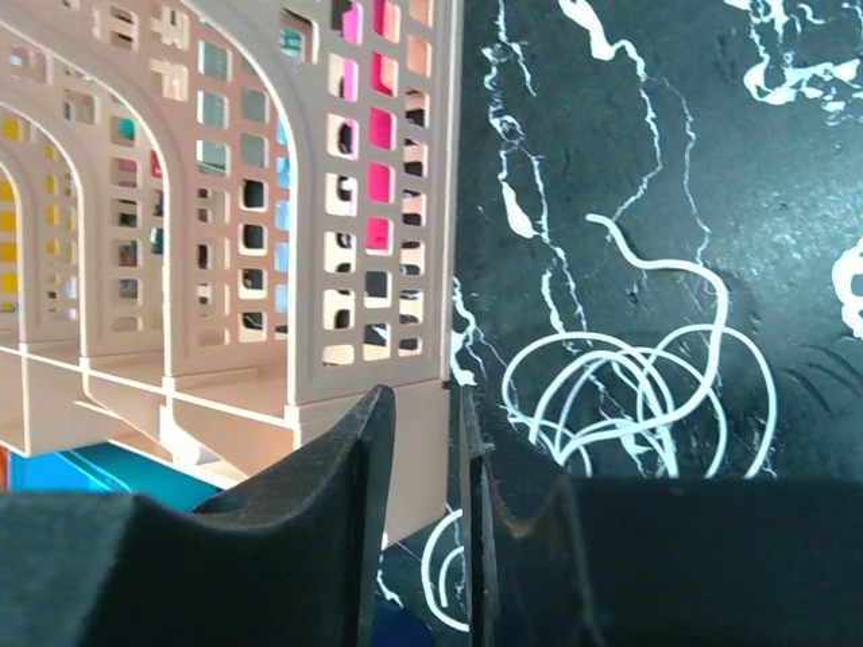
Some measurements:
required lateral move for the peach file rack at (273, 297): left
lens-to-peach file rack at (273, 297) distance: 11.2 inches
